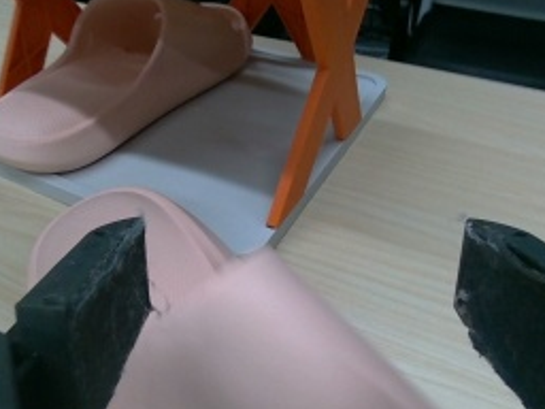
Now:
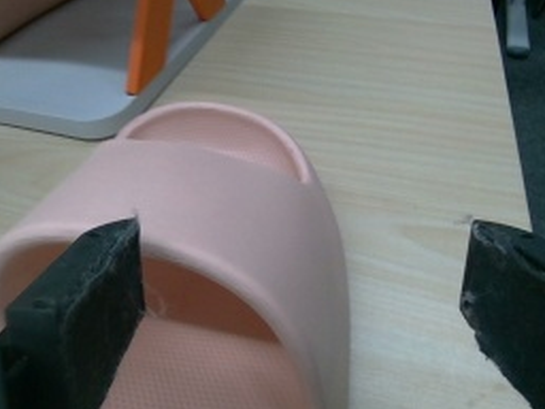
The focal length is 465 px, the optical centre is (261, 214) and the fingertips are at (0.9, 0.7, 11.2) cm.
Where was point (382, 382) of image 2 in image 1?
out of view
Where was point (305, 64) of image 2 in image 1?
[445, 206]
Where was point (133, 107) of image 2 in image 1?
[270, 242]
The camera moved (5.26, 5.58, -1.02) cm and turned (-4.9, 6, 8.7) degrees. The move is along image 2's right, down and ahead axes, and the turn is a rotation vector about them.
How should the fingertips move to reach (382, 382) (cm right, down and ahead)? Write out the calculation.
In image 1: out of view, so can't triangulate
Estimated depth ≈ 16.2 cm
Right of the camera = (x − centre x) × depth / focal length = (382 − 261) × 16.2 / 465 = 4.2 cm
Down from the camera = (y − centre y) × depth / focal length = (382 − 214) × 16.2 / 465 = 5.9 cm
From the fingertips = (right, down, depth) − fingertips = (4.2, 5.9, 16.2) − (0.9, 0.7, 11.2) = (3.3, 5.2, 5.0) cm
Would closing now pinch that exact spot? no
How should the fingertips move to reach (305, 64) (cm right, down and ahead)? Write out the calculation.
In image 1: (445, 206)
Lens distortion: small
With the camera's turn undone = (445, 206) rotated by (4.9, -6, -8.7) degrees = (386, 144)
Shift in x = 386 − 305 = 81 px
Pixels from centre = 386 − 261 = 125 px
Depth = (focal length × move right − pixels from centre × move ahead) / shift = (465 × 5.26 − 125 × (-1.02)) / 81 = (2445.9 − (-127.5)) / 81 = 2573.4 / 81 = 31.8 cm
Right of the camera = (x − centre x) × depth / focal length = (305 − 261) × 31.8 / 465 = 3.0 cm
Down from the camera = (y − centre y) × depth / focal length = (64 − 214) × 31.8 / 465 = -10.3 cm
From the fingertips = (right, down, depth) − fingertips = (3.0, -10.3, 31.8) − (0.9, 0.7, 11.2) = (2.1, -11.0, 20.6) cm
Would closing now pinch that exact spot? no
